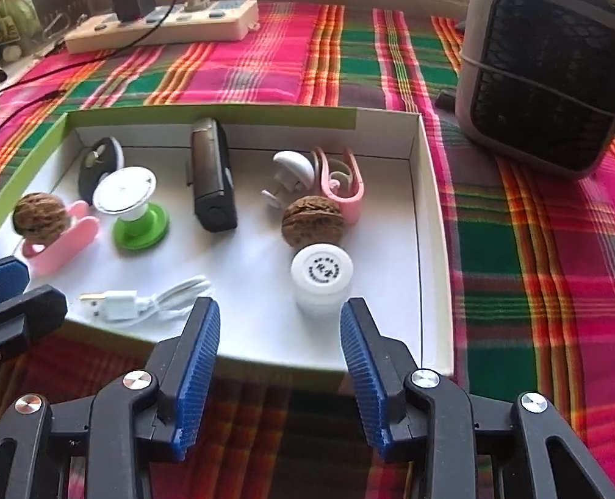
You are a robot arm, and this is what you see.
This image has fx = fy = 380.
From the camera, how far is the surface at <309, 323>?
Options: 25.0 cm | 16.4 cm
16.4 cm
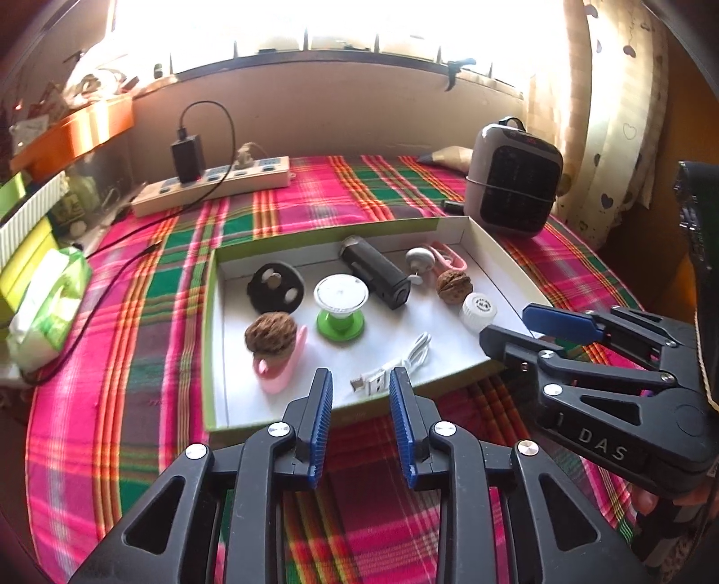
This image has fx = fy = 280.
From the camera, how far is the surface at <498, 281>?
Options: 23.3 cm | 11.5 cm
23.3 cm
